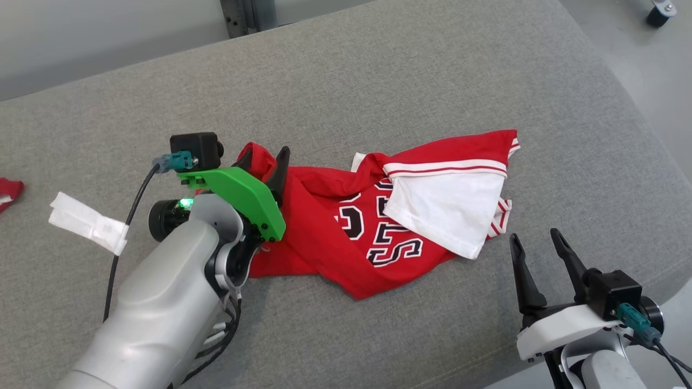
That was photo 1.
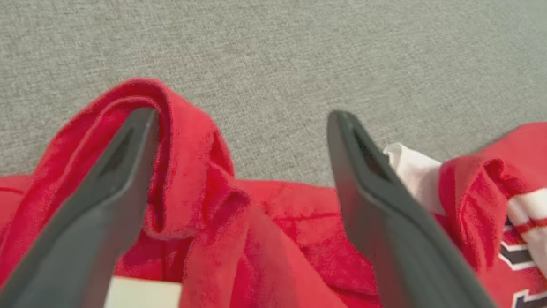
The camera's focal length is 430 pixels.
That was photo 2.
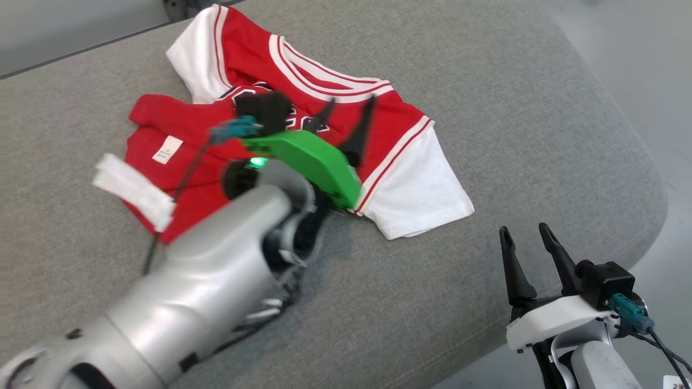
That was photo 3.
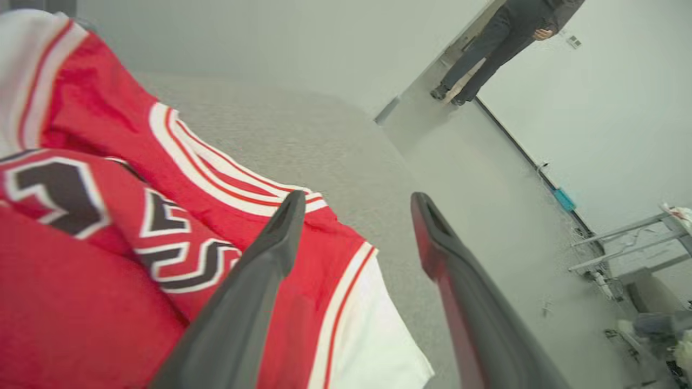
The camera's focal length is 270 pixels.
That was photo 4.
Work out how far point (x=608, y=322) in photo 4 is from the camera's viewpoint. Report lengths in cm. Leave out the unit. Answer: 191
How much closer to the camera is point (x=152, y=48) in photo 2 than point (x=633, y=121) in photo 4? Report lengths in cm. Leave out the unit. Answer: 237
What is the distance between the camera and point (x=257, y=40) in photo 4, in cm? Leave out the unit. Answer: 58
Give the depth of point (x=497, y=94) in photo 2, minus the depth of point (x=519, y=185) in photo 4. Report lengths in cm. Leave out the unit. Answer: -224
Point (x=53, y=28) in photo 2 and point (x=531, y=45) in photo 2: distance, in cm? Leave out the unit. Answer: 34
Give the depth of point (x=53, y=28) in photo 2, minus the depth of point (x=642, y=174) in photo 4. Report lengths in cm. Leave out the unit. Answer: -246
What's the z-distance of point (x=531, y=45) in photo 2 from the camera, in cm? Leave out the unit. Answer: 34
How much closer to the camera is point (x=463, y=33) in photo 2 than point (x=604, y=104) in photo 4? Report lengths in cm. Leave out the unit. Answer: 234
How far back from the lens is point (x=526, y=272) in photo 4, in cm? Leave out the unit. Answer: 159
